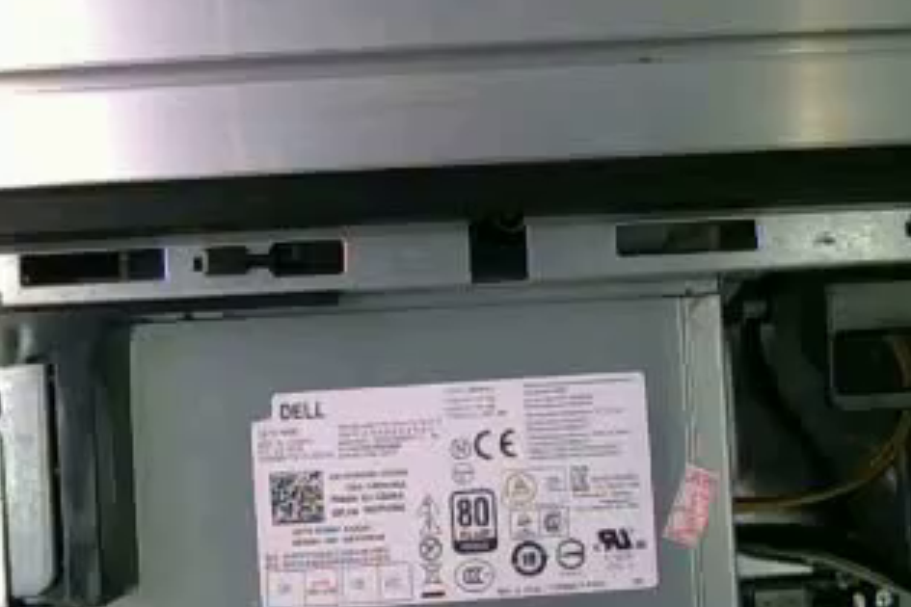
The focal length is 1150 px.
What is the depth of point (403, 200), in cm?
21.3
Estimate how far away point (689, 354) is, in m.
0.225
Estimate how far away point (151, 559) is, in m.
0.222
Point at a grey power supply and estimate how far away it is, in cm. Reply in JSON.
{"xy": [426, 498], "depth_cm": 22.4}
